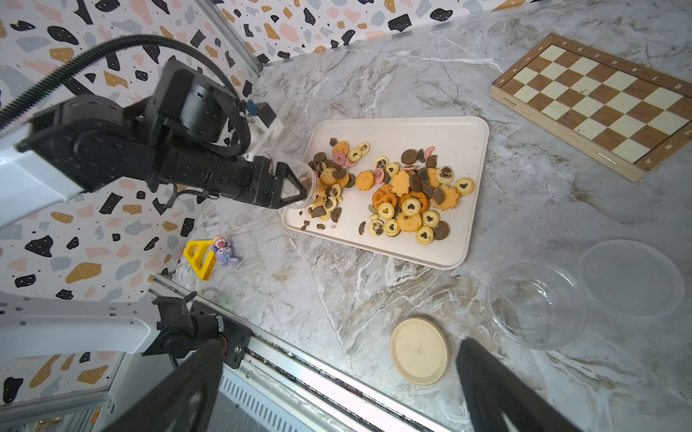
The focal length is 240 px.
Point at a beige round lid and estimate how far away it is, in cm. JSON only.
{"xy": [419, 347], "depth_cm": 35.0}
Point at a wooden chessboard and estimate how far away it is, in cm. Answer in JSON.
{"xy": [611, 105], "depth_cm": 33.6}
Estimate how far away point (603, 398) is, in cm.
27.0
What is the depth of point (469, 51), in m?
0.503
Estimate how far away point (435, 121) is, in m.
0.472
